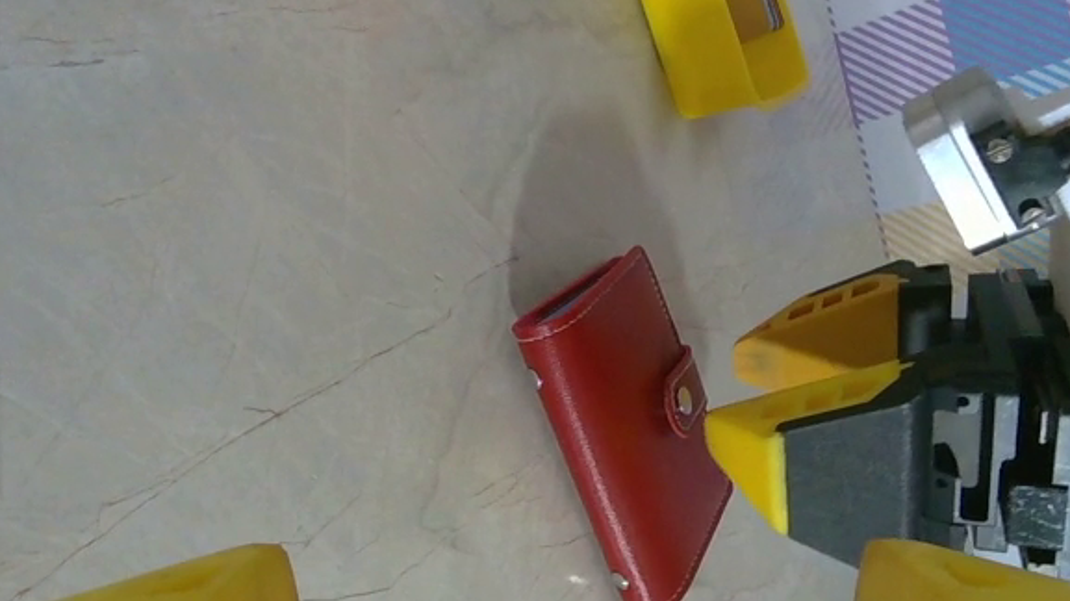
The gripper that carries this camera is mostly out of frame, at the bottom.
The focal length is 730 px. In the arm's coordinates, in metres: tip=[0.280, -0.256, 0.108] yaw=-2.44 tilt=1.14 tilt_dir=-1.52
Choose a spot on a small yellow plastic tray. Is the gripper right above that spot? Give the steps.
Small yellow plastic tray: at (716, 71)
Going straight down, the gripper lands at: (212, 582)
Offset right in the image ~ 0.174 m
Offset up in the image ~ 0.213 m
Image right, in the arm's axes = (cos(yaw), sin(yaw)) = (cos(-2.44), sin(-2.44)) = (-0.764, -0.645)
Image up, in the arm's axes = (-sin(yaw), cos(yaw)) = (0.645, -0.764)
Move = offset right * image right + offset up * image up = 0.174 * (-0.764, -0.645) + 0.213 * (0.645, -0.764) = (0.004, -0.275) m
Goal = tip + move = (0.280, -0.256) + (0.004, -0.275) = (0.284, -0.531) m
Distance to move = sqrt(0.004**2 + (-0.275)**2) = 0.275 m
Lined up (within 0.02 m)? 0.275 >= 0.02, so no
